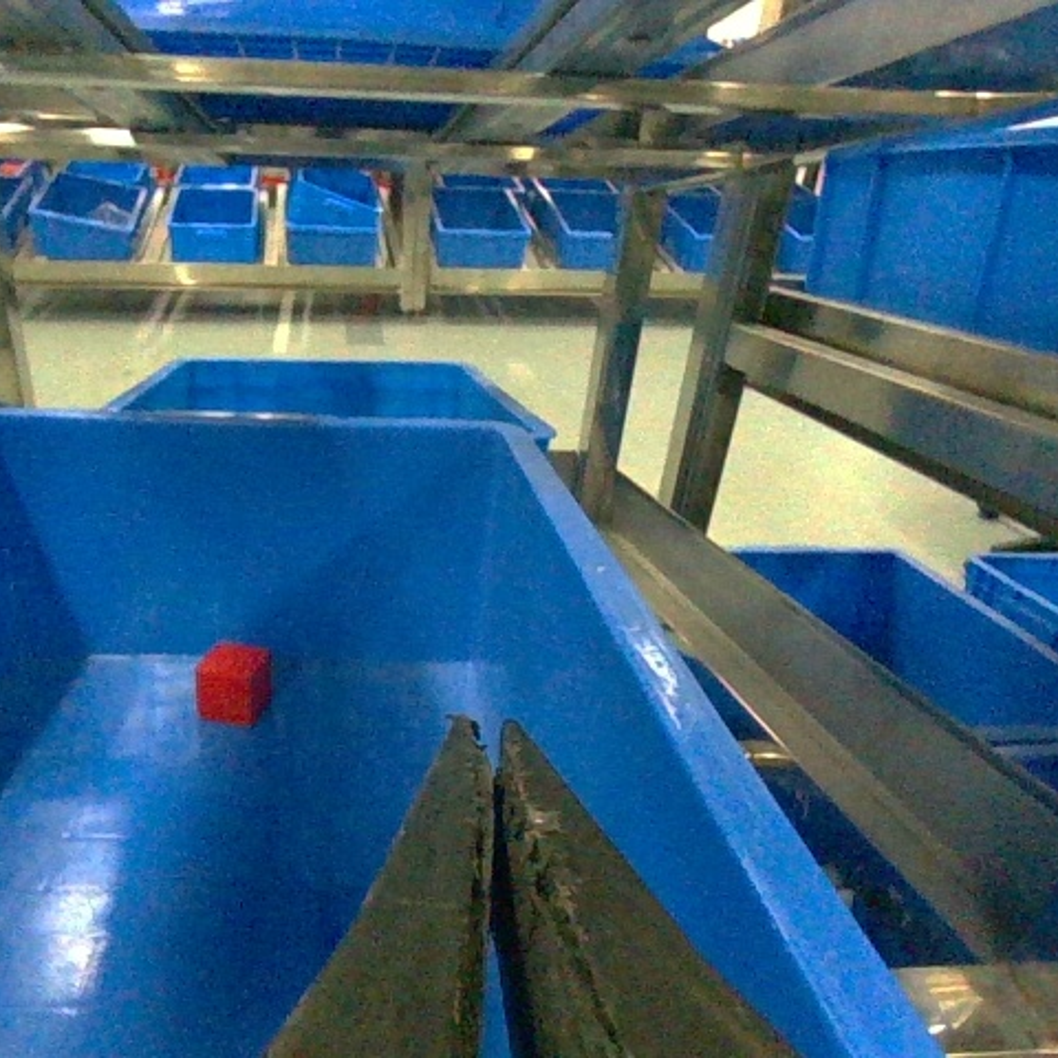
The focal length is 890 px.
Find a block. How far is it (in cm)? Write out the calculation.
Position in the image: (232, 684)
Endpoints: (234, 642), (234, 724)
Size in the image = 724 - 642 = 82 px
Real size: about 4.9 cm
Depth = focal length * real size / size in the image = 890 * 4.9 / 82 = 53.2 cm
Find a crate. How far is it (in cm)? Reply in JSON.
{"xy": [618, 638], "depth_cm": 27.6}
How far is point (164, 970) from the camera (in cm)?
37.1
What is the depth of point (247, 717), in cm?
53.1
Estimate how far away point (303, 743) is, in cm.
52.2
